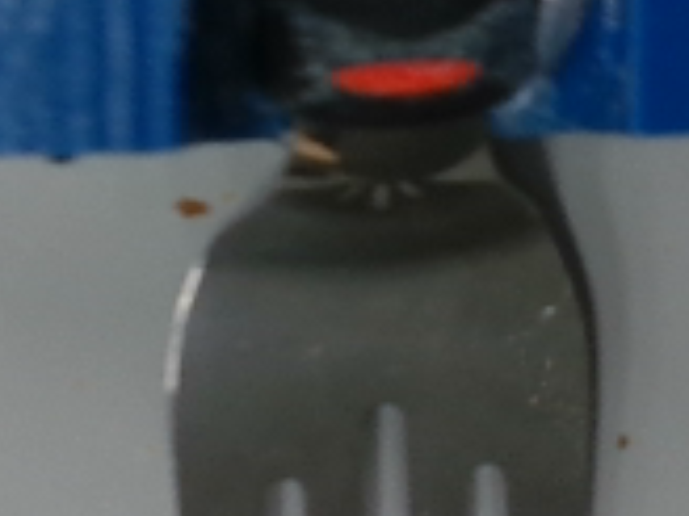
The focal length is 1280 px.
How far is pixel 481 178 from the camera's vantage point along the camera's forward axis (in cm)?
11.5

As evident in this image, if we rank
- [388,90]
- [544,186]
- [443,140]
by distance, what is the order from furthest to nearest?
[544,186], [443,140], [388,90]

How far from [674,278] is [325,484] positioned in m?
0.04

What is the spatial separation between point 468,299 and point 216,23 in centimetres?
5.2

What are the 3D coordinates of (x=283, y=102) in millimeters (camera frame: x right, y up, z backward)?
(-4, 11, -88)

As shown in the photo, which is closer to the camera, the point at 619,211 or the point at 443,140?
the point at 443,140

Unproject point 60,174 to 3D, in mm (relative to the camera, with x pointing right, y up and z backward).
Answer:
(-27, 8, -124)

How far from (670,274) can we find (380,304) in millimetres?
31

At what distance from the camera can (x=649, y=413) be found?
0.14m

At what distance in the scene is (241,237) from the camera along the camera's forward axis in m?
0.12

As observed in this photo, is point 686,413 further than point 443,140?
Yes

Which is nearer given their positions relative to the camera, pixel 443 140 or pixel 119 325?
pixel 443 140

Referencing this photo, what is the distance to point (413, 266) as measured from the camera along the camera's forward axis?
12.2cm

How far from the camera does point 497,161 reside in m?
0.13

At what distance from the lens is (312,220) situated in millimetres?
120

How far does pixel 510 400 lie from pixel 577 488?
1.4cm

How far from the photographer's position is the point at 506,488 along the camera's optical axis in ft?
0.45

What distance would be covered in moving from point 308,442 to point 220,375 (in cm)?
1.2

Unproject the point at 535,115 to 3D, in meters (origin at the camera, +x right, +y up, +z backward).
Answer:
(0.014, 0.011, -0.094)

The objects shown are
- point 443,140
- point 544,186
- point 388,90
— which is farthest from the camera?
point 544,186

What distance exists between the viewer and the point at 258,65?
3.40 inches

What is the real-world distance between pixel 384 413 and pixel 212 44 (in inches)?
2.40

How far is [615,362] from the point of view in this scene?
13.5 cm
